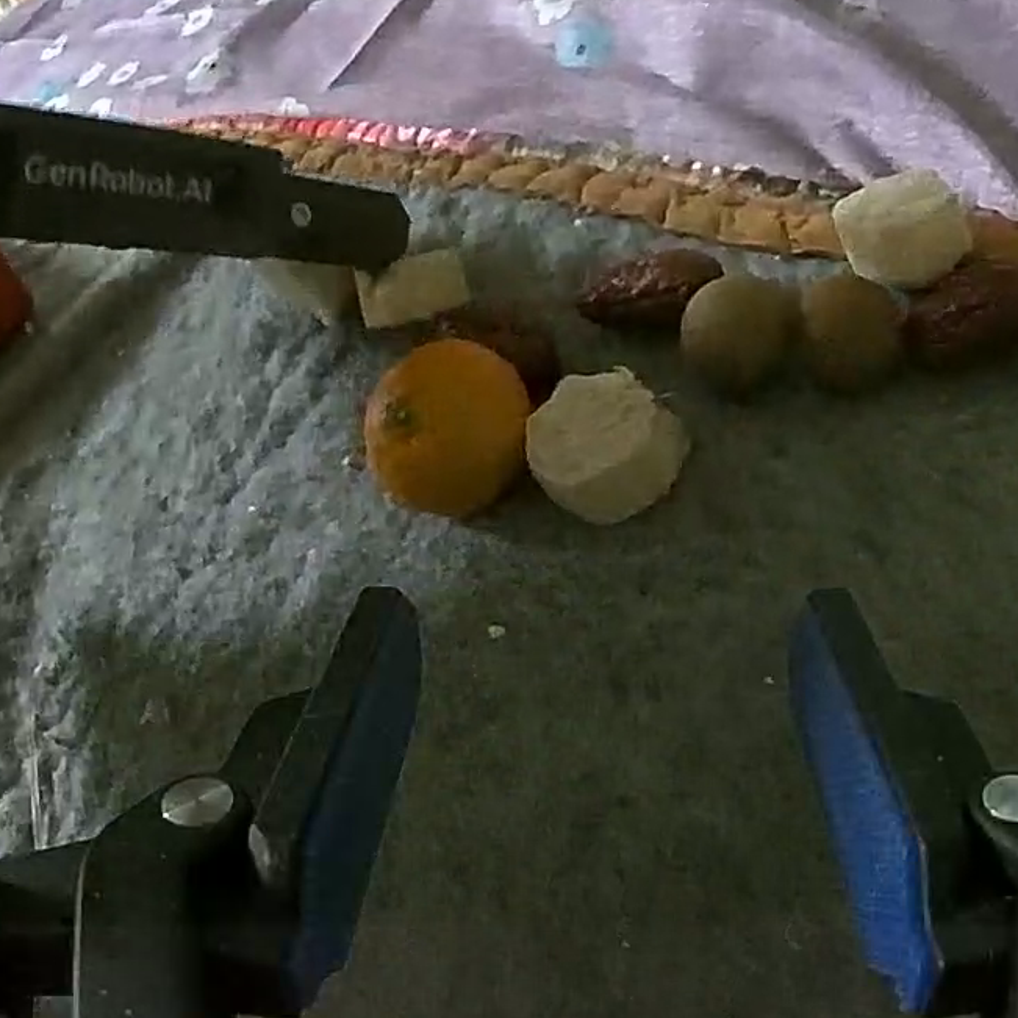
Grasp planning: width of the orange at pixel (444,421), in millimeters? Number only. 31
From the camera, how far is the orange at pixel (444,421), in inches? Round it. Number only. 7
